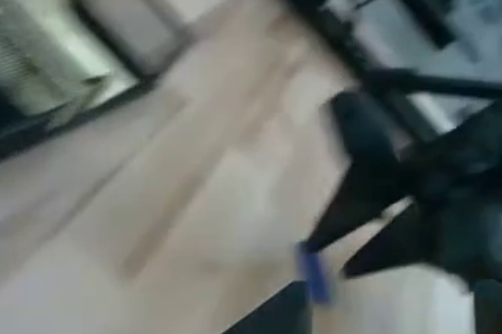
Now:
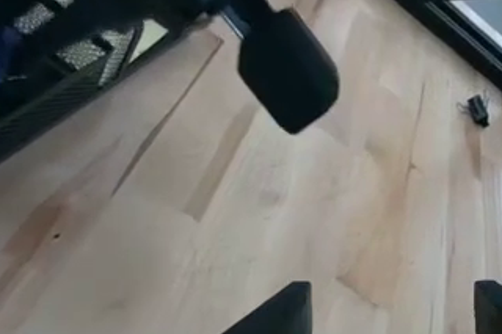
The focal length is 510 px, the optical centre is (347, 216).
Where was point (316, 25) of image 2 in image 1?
[284, 94]
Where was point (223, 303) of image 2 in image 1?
out of view
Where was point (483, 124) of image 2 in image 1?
hidden
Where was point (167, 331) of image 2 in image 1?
out of view
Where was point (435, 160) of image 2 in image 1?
hidden
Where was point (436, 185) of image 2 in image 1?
hidden
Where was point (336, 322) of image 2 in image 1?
out of view
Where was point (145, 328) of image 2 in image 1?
out of view
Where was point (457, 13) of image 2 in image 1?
[416, 105]
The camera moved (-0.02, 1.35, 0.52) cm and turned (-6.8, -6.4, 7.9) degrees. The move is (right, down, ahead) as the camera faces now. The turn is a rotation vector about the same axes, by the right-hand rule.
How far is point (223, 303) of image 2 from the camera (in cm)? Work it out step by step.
Match in image 1: out of view, so can't triangulate
Depth: about 25.8 cm
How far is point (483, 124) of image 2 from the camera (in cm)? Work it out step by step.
Match in image 1: hidden, so can't triangulate
Depth: about 57.7 cm
